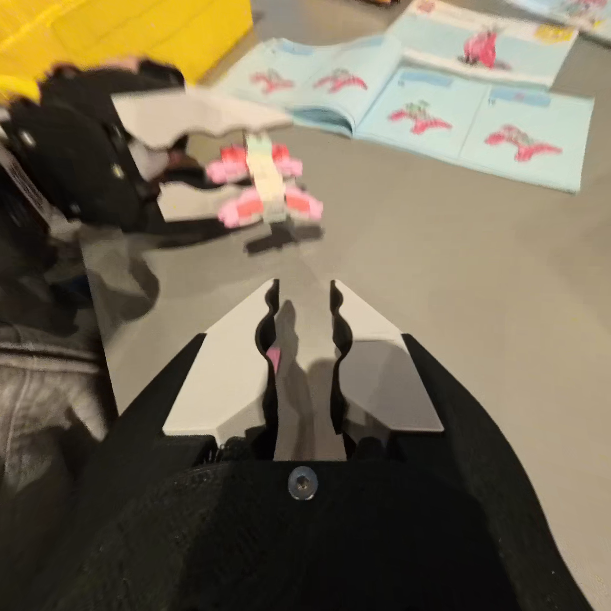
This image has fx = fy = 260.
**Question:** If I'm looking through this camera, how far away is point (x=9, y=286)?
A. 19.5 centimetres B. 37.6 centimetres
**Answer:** A

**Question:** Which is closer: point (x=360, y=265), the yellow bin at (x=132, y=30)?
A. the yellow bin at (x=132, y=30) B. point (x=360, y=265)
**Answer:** B

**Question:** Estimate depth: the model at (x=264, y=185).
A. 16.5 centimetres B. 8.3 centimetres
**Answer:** A

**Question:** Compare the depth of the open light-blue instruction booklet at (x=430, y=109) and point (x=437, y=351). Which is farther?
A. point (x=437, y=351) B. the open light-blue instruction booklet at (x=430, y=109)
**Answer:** B

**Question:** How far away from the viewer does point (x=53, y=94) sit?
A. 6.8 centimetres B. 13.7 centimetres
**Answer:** B

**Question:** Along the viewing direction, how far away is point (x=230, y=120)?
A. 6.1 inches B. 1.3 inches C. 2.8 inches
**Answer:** A

